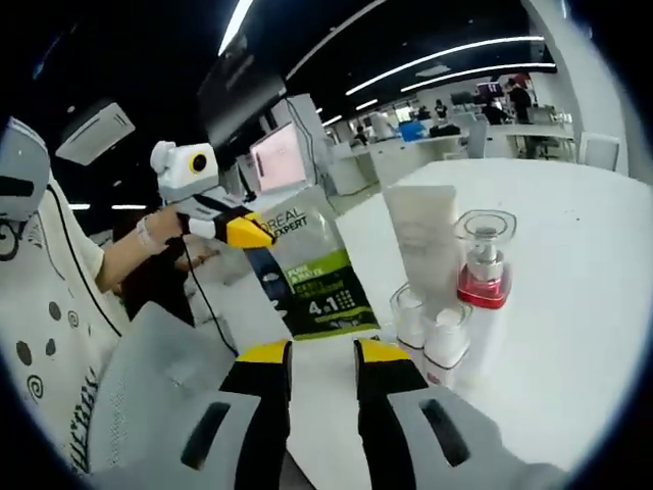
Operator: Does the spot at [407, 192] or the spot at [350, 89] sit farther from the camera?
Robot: Comparing how far the spot at [407, 192] and the spot at [350, 89] are from the camera, the farther is the spot at [350, 89].
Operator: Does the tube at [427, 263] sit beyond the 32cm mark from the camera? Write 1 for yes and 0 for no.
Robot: 0
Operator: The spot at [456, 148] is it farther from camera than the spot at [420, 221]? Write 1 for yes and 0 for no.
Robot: 1
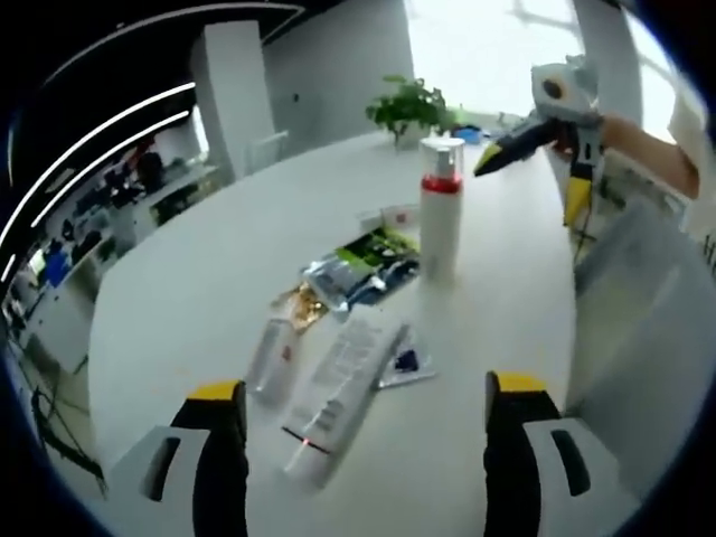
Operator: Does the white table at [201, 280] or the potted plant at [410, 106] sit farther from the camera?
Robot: Comparing how far the white table at [201, 280] and the potted plant at [410, 106] are from the camera, the farther is the potted plant.
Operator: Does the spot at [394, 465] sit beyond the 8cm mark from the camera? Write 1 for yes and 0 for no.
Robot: 1
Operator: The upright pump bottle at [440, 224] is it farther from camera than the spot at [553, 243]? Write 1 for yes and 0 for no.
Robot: 0
